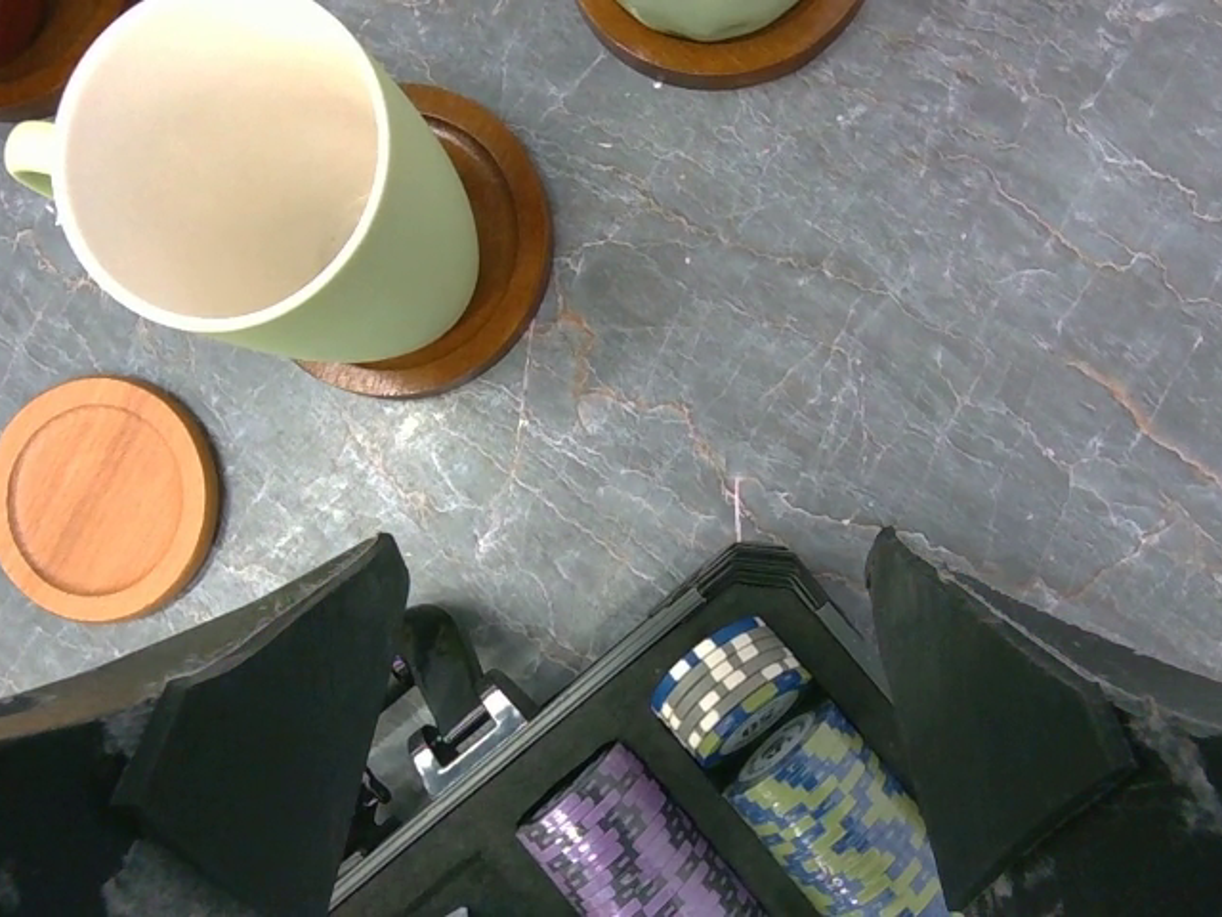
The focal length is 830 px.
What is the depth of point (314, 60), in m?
0.21
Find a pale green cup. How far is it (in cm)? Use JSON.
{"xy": [239, 161], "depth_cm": 23.2}
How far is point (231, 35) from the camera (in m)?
0.20
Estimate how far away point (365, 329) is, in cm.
21.8
